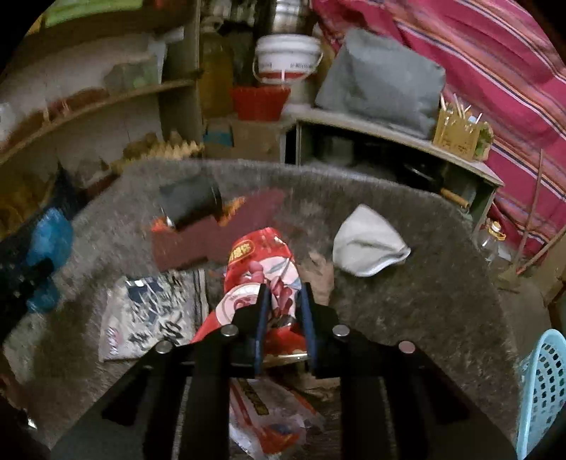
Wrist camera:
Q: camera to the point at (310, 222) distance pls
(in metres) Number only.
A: 0.285
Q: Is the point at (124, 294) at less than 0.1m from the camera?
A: no
